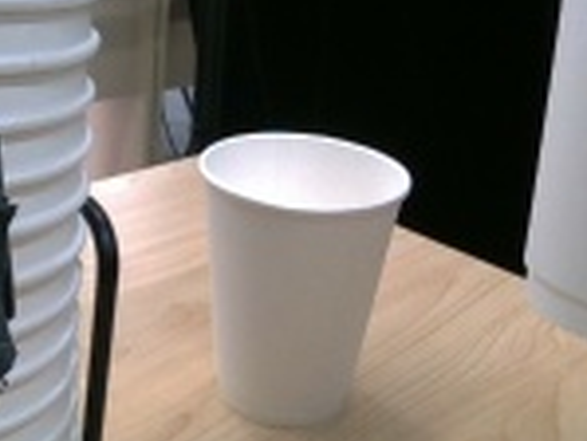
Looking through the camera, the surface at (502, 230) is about 1.37m away.
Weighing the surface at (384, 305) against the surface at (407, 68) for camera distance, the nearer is the surface at (384, 305).
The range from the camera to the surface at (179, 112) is 2.16m.
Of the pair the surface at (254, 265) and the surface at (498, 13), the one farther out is the surface at (498, 13).
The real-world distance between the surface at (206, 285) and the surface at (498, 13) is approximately 0.94m.
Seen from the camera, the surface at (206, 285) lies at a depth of 0.49m.
